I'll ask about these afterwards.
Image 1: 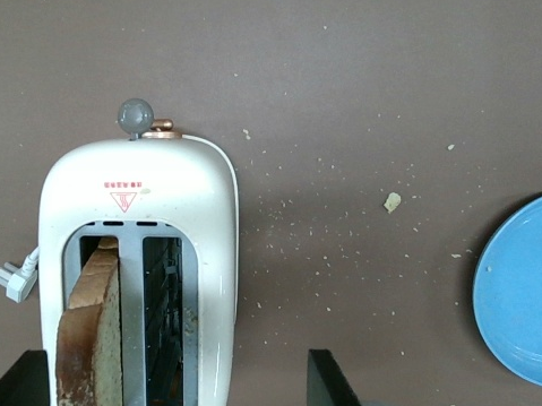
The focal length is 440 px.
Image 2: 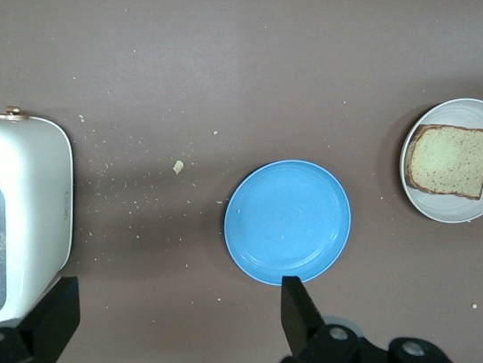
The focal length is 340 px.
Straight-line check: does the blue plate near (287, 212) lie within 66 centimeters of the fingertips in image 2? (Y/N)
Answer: Y
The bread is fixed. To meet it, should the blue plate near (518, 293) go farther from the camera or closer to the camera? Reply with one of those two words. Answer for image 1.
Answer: closer
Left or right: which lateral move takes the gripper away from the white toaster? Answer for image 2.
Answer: right
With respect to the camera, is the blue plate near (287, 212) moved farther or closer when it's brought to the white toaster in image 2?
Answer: closer
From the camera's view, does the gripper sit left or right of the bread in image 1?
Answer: right
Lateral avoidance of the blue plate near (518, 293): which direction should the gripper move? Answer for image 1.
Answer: left
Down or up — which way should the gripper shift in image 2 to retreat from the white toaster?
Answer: down
